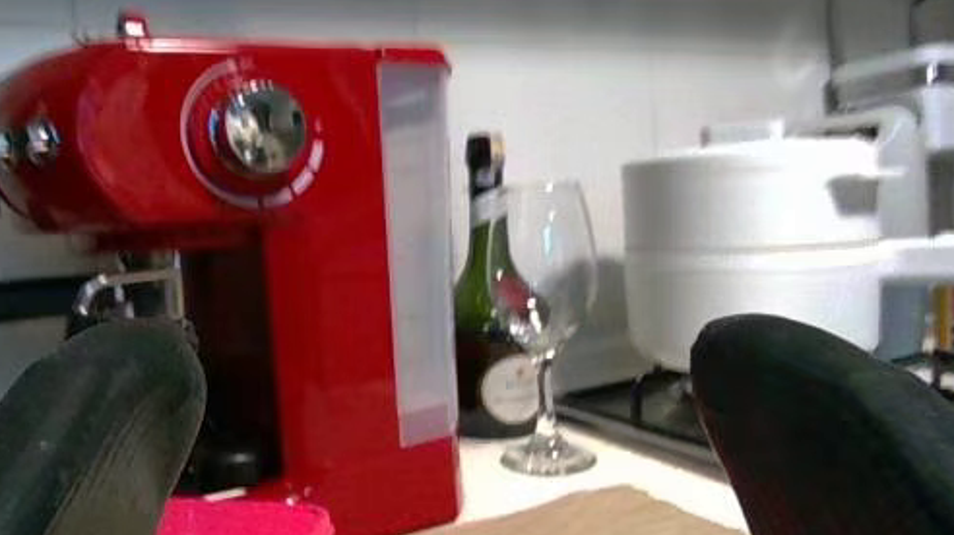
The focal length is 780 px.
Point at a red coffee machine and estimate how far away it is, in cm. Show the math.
Position in the image: (262, 183)
Edge pixels: (209, 41), (221, 487)
Size in the image = sqrt((221 - 209)**2 + (487 - 41)**2) = 446 px
Actual size ~ 24.0 cm
Depth = focal length * actual size / size in the image = 780 * 24.0 / 446 = 42.0 cm
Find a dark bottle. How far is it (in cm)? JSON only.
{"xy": [495, 373], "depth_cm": 60.8}
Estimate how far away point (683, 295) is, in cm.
60.5
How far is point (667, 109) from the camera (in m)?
0.866
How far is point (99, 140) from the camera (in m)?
0.376
